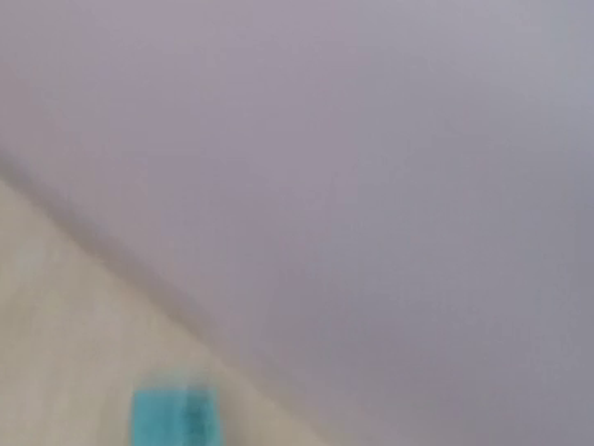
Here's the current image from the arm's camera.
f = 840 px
Find the depth of the spot at pixel (137, 427). Roughly is fine.
=> 46 centimetres
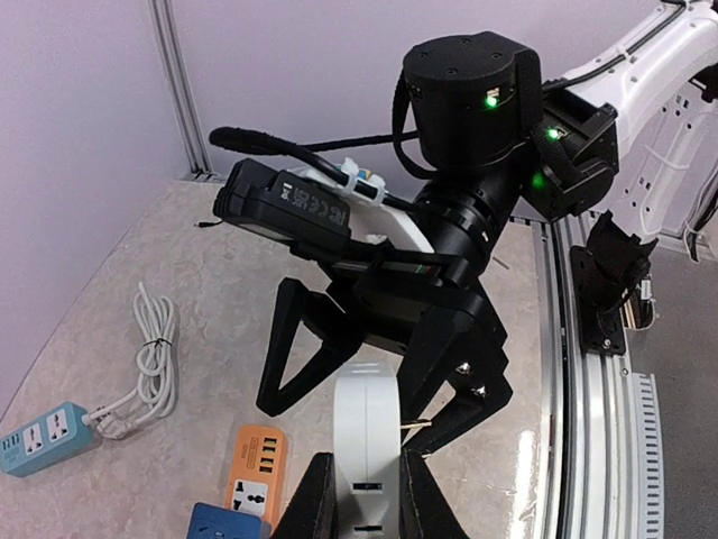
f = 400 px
Find the depth of the spot at pixel (440, 104). Roughly is fine.
=> 17 centimetres
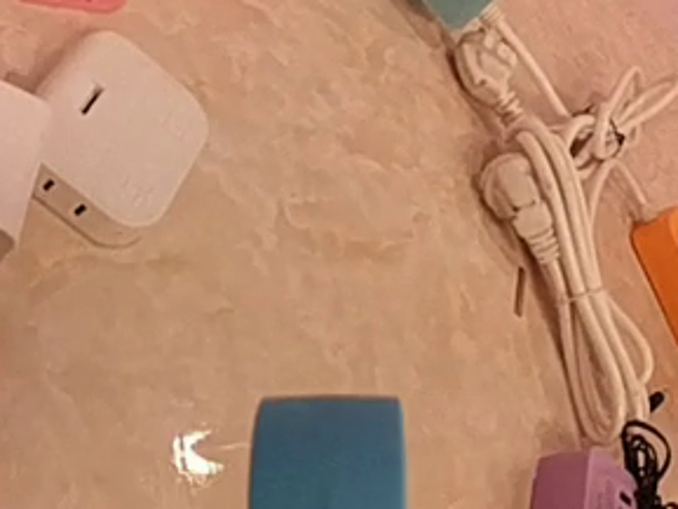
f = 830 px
Find the depth of the spot at pixel (34, 310). Roughly is fine.
=> 23 centimetres
